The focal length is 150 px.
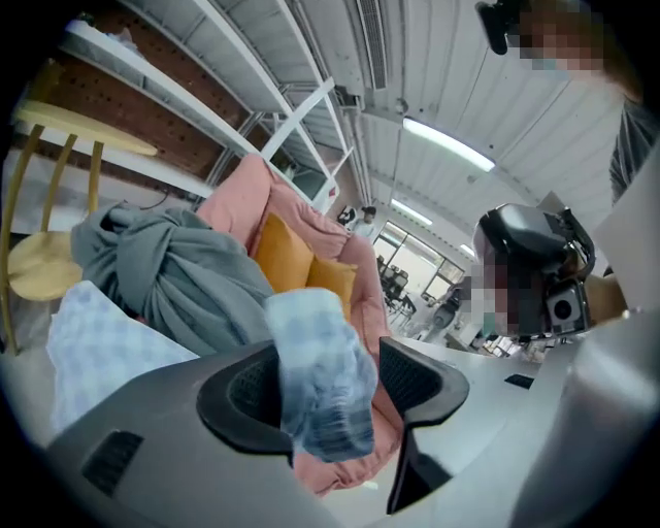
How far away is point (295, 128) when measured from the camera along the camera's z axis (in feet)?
3.443

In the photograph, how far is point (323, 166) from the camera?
5.323 feet

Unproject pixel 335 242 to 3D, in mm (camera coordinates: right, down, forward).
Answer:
(8, -84, 621)

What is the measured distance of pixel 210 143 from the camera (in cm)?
100.4

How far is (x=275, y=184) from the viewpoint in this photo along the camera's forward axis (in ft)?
1.564

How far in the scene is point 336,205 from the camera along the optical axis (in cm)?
405.7

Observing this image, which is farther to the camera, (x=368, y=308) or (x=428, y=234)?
(x=428, y=234)

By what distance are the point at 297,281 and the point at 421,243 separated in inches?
226.36

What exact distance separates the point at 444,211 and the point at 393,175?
1.518 metres

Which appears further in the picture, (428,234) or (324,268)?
(428,234)

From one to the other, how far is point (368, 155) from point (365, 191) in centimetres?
125.0

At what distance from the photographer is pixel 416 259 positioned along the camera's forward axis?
519.8 cm

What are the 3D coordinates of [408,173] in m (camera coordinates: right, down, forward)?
(1.622, -1.942, 2.894)

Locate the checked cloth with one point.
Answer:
(315, 383)

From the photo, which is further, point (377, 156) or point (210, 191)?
point (377, 156)

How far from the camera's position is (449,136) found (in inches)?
47.56

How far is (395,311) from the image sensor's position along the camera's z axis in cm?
399.7

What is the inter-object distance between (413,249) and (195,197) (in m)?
5.821
